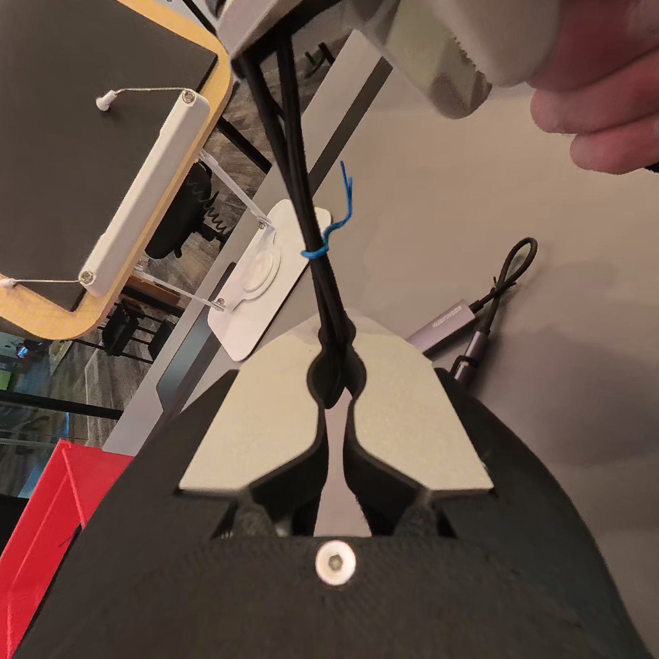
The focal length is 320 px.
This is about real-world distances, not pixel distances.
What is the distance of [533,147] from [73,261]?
418 mm

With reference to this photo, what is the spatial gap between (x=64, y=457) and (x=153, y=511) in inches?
18.30

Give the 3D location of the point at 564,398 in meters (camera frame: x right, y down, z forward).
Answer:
(0.137, 0.041, 0.179)

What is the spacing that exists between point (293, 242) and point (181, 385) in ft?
0.919

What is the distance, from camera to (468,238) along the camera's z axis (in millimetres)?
263

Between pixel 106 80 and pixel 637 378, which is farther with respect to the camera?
pixel 106 80

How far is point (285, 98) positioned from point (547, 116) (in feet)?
0.327

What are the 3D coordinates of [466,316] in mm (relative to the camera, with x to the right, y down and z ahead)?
(97, -8, 222)

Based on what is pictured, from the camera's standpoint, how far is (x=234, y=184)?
15.52 inches

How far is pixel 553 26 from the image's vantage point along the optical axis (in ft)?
0.256

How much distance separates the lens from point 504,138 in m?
0.278

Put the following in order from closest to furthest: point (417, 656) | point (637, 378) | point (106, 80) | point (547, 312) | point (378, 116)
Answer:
point (417, 656)
point (637, 378)
point (547, 312)
point (106, 80)
point (378, 116)

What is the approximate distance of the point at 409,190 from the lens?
0.330 meters

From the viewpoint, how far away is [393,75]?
434mm

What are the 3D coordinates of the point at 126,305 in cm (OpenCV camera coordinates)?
(-127.3, -14.2, 204.5)

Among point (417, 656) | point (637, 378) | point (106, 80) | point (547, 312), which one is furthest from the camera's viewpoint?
point (106, 80)

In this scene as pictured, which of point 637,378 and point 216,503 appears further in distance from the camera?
point 637,378

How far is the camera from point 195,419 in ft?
0.256

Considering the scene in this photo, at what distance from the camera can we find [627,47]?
0.281 feet

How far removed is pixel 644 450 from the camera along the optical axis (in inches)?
5.91

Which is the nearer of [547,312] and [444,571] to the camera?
[444,571]

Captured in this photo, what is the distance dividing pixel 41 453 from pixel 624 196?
15.552ft
